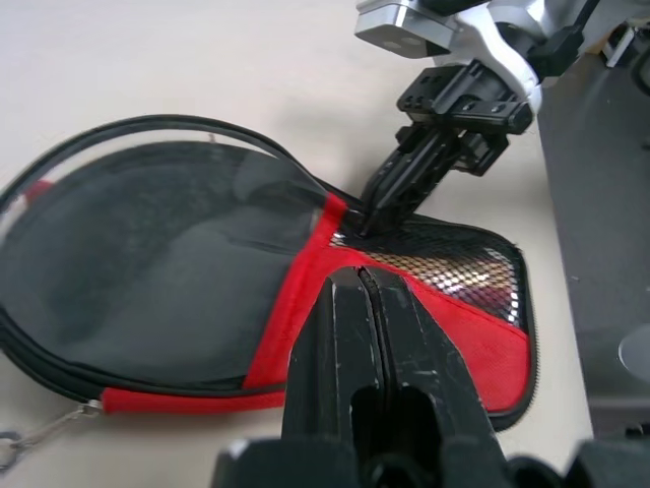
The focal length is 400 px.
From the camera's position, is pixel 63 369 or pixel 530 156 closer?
pixel 63 369

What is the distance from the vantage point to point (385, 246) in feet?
0.69

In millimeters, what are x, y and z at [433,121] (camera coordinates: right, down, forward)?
(53, -62, 197)

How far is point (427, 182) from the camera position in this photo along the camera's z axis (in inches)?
8.01

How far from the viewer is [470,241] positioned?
21.7 cm

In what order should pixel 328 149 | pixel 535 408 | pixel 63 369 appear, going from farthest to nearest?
1. pixel 328 149
2. pixel 535 408
3. pixel 63 369

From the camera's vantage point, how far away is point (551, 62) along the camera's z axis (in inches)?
7.75

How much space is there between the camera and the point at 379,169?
21.9 centimetres

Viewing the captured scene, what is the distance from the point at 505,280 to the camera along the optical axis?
0.665 ft

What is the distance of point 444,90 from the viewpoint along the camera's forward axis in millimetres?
193

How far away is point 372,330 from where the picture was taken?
6.9 cm

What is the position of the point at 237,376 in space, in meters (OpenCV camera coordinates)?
(-0.034, 0.049, 0.154)

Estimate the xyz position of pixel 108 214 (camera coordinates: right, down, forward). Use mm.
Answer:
(-101, -16, 186)

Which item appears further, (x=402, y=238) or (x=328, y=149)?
(x=328, y=149)

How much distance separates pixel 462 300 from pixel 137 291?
0.484 feet

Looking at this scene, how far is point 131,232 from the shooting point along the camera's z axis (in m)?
0.18

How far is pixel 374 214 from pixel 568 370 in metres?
0.12

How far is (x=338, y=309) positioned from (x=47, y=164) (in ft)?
0.67

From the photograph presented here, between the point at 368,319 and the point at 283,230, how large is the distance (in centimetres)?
13.8

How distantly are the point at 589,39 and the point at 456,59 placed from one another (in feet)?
0.24

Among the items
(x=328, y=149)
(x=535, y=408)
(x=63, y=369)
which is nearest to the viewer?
(x=63, y=369)

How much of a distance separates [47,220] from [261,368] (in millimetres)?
120

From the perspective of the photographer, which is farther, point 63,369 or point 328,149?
point 328,149
